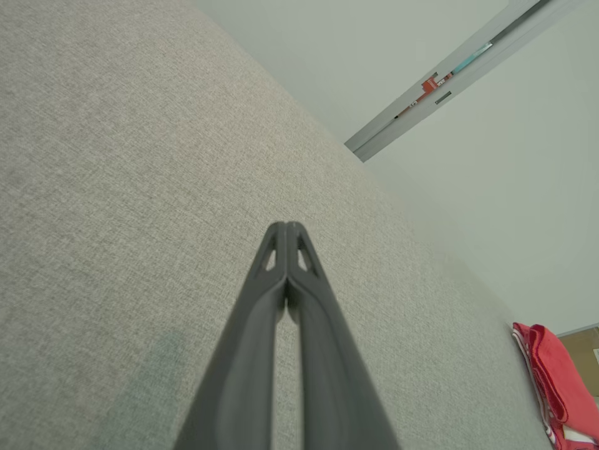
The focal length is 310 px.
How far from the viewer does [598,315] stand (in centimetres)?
102.1

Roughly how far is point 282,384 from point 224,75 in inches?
10.82

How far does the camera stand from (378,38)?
0.602 m

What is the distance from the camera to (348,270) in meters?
0.266

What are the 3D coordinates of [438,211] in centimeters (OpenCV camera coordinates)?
(37.8, -3.8, 85.0)

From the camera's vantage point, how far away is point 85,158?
0.154m

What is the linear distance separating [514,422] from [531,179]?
1.990ft

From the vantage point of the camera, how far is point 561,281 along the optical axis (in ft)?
3.109

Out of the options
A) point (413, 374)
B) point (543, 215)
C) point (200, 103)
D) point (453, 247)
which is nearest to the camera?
point (200, 103)

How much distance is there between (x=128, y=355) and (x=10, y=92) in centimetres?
15.1

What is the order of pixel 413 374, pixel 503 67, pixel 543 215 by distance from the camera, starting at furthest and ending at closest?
pixel 543 215, pixel 503 67, pixel 413 374

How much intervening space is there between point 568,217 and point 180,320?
999 mm

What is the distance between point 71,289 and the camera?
12.6 cm

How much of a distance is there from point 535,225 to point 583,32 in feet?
1.527

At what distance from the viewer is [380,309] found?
27.2 cm

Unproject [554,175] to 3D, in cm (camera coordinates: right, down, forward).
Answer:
(60.3, -11.6, 73.8)

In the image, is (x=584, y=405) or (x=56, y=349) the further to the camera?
(x=584, y=405)

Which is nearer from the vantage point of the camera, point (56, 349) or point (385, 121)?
point (56, 349)

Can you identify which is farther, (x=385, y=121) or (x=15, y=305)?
(x=385, y=121)

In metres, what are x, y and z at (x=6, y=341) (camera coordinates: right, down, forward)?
(-0.112, 0.045, 0.105)

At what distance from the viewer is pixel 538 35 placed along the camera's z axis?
1.859ft

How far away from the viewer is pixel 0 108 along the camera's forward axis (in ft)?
0.444

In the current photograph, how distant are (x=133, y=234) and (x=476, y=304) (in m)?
0.473
